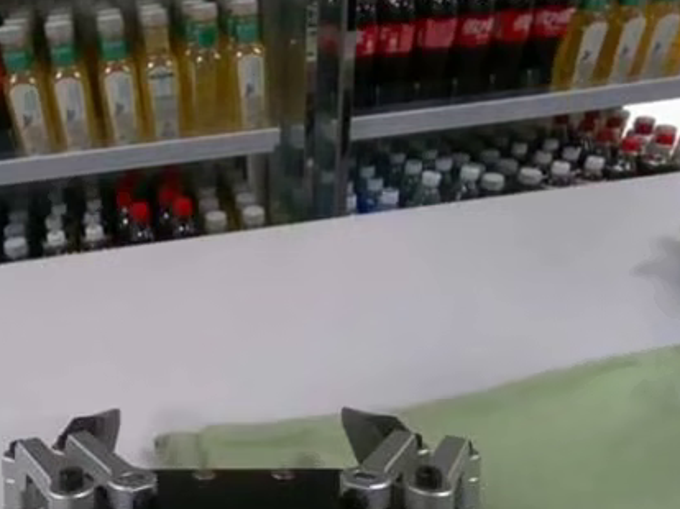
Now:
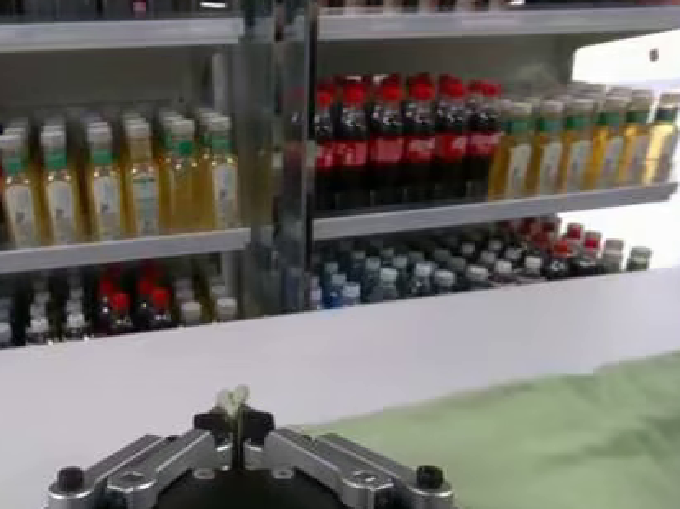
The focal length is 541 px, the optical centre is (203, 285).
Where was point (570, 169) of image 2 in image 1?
[652, 52]
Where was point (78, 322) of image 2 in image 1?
[96, 235]
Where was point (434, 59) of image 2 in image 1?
out of view
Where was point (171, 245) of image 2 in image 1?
[193, 149]
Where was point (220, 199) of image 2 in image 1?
[247, 96]
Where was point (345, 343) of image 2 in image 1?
[396, 253]
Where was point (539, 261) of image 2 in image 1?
[602, 161]
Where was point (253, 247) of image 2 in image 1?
[283, 149]
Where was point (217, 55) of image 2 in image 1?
out of view
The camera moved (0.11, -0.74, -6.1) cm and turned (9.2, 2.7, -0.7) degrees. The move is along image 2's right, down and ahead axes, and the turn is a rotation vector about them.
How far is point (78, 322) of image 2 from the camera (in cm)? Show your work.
In image 1: (96, 235)
Lens distortion: small
Without the rotation = (96, 235) rotated by (-9.2, -2.7, 0.7) degrees = (70, 321)
Disparity in x = 70 - 78 = -8 px, too small to triangulate
Depth by eye ≈ 102.0 cm
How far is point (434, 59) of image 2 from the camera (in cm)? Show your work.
In image 1: out of view, so can't triangulate
Depth by eye ≈ 134.2 cm
